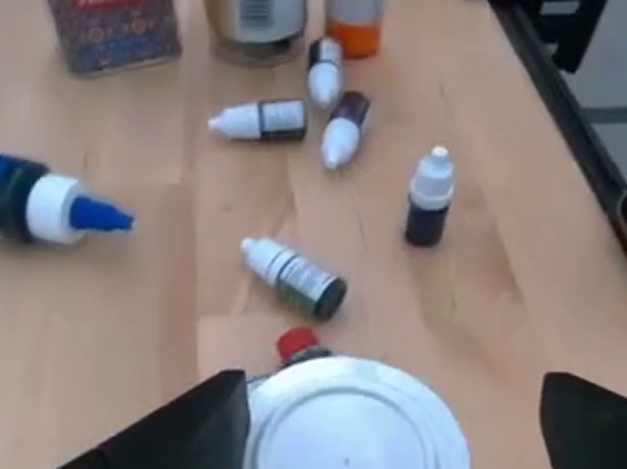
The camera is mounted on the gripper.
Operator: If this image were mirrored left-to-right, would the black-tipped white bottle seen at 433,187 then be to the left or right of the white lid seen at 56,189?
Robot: left
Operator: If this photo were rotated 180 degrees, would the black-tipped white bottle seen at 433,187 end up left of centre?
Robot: yes
